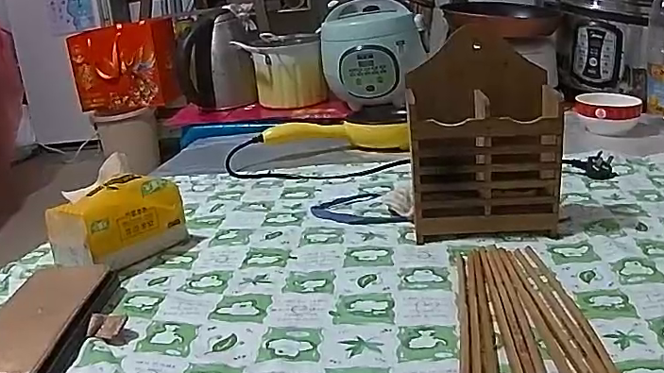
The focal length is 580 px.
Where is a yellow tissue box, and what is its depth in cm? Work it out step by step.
Position in the image: (118, 234)
Endpoints: (99, 182), (131, 264)
Size in pixels = √((131 - 99)² + (264 - 182)²) = 88 px
Physical size ≈ 8.6 cm
Distance = focal length × physical size / size in pixels = 580 × 8.6 / 88 = 56.7 cm
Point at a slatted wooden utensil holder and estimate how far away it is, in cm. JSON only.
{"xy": [486, 154], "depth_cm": 51.6}
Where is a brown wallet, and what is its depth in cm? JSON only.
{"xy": [28, 324], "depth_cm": 41.2}
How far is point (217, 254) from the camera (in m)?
0.566
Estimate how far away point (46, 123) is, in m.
2.733
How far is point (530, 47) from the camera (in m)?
1.043
